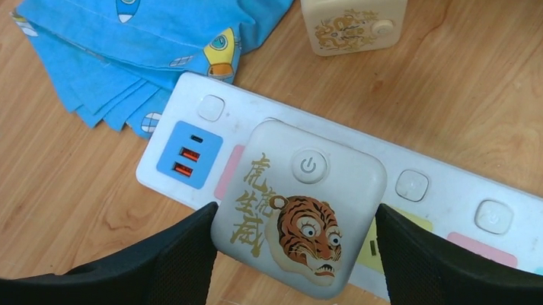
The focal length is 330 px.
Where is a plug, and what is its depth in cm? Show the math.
Pixel: (193, 148)
Edge pixels: (178, 179), (201, 129)
Size in the image = sqrt((201 - 178)^2 + (179 - 129)^2) = 55 px
Actual size: about 3.3 cm
Depth = focal length * actual size / size in the image = 330 * 3.3 / 55 = 19.8 cm
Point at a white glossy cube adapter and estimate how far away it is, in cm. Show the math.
Pixel: (352, 10)
Edge pixels: (304, 19), (403, 19)
Size in the image = 403 - 304 = 99 px
Actual size: about 5.7 cm
Depth = focal length * actual size / size in the image = 330 * 5.7 / 99 = 19.0 cm
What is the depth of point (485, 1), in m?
0.213
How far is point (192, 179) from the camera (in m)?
0.195
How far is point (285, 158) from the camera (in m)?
0.125
